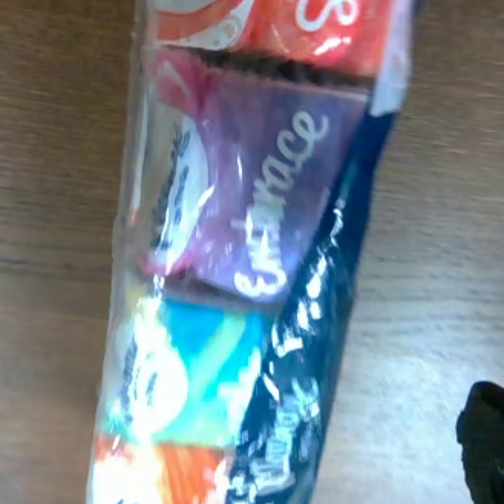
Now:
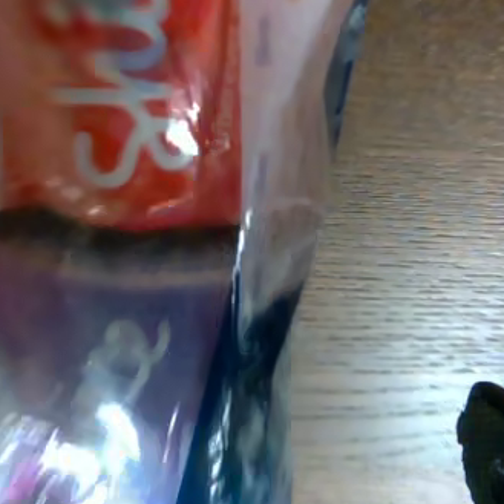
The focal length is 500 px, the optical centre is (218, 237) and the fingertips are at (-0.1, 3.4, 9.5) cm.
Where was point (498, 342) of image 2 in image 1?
[482, 242]
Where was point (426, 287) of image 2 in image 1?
[434, 192]
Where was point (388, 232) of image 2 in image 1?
[412, 146]
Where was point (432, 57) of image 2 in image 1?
[455, 16]
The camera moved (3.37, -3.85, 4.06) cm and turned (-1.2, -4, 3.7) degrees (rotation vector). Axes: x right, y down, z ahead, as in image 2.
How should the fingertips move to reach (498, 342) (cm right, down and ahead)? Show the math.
Same point in image 1: (482, 242)
Lens distortion: small
Without the rotation = (482, 242) rotated by (1.2, 4, -3.7) degrees = (528, 213)
Shift in y = 213 - 342 = -129 px
Pixels from centre = 213 - 237 = -24 px
Depth = (focal length * move down - pixels from centre * move ahead) / shift = (500 * (-3.85) - (-24) * 4.06) / (-129) = (-1925 - (-97.44)) / (-129) = -1827.56 / (-129) = 14.2 cm
Right of the camera = (x - centre x) * depth / focal length = (498 - 218) * 14.2 / 500 = 8.0 cm
Down from the camera = (y - centre y) * depth / focal length = (342 - 237) * 14.2 / 500 = 3.0 cm
From the fingertips = (right, down, depth) - fingertips = (8.0, 3.0, 14.2) - (-0.1, 3.4, 9.5) = (8.1, -0.4, 4.7) cm
If I closed now, would that point be between the fingertips? no
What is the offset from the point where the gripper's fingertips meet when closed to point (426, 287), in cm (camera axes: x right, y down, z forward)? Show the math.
Same point in image 1: (434, 192)
Lens distortion: small
Without the rotation = (434, 192) rotated by (1.2, 4, -3.7) degrees = (473, 164)
Shift in y = 164 - 287 = -123 px
Pixels from centre = 164 - 237 = -73 px
Depth = (focal length * move down - pixels from centre * move ahead) / shift = (500 * (-3.85) - (-73) * 4.06) / (-123) = (-1925 - (-296.38)) / (-123) = -1628.62 / (-123) = 13.2 cm
Right of the camera = (x - centre x) * depth / focal length = (426 - 218) * 13.2 / 500 = 5.5 cm
Down from the camera = (y - centre y) * depth / focal length = (287 - 237) * 13.2 / 500 = 1.3 cm
From the fingertips = (right, down, depth) - fingertips = (5.5, 1.3, 13.2) - (-0.1, 3.4, 9.5) = (5.6, -2.1, 3.7) cm
If I closed now, would that point be between the fingertips? no
